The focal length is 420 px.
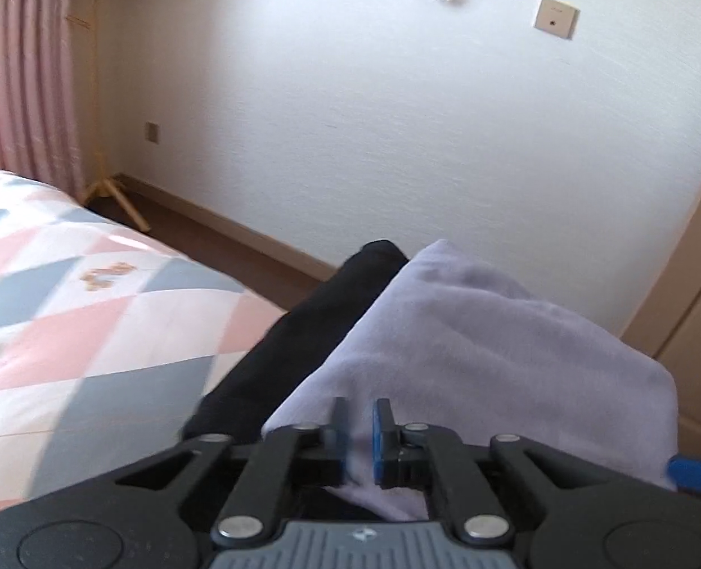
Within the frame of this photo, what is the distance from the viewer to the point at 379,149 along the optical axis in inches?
41.72

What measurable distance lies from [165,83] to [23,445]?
1383mm

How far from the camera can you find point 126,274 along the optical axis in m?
0.463

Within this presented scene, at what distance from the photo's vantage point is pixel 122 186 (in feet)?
5.384

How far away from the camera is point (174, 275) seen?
1.573ft

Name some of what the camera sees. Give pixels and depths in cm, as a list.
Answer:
- black garment (305,347): 21.4 cm
- checked bedspread (63,319): 38.0 cm
- lavender garment (485,352): 16.9 cm

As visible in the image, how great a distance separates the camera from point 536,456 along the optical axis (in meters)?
0.080

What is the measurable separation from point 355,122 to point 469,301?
3.196ft

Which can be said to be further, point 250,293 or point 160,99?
point 160,99

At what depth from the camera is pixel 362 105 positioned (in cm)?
101.7

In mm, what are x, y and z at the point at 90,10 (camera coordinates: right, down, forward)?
(-991, -1047, 1099)

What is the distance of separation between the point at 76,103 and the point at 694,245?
82.40 inches

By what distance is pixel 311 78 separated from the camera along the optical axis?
1041mm

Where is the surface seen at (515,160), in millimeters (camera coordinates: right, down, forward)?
(382, -293, 895)

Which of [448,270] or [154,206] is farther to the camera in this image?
[154,206]

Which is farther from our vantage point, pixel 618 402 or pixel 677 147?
pixel 677 147

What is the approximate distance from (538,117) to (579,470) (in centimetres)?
93.0

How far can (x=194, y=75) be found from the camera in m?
1.206
